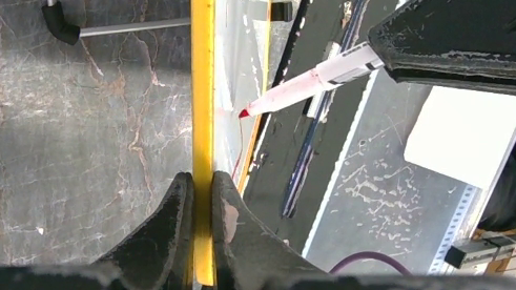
the marker located at (354, 63) lateral side:
right
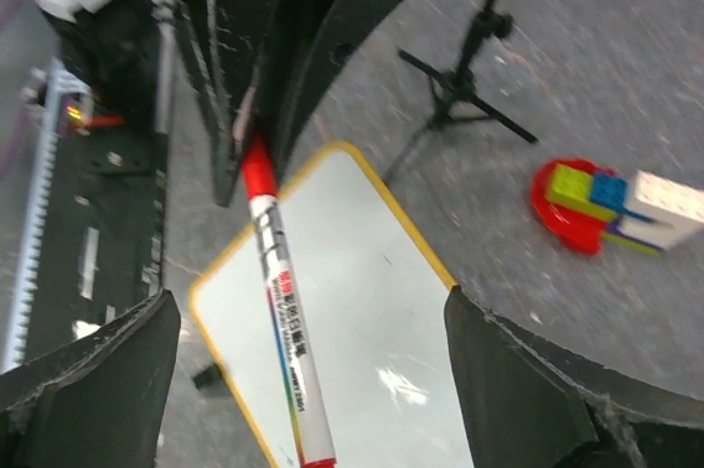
the small black tripod located at (493, 24) lateral side:
right
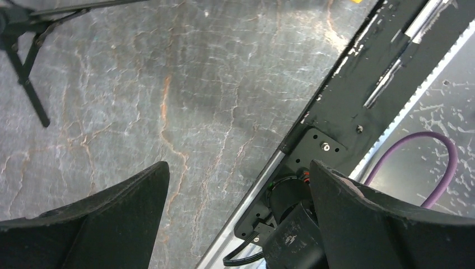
the small black tripod located at (22, 21) lateral side:
left
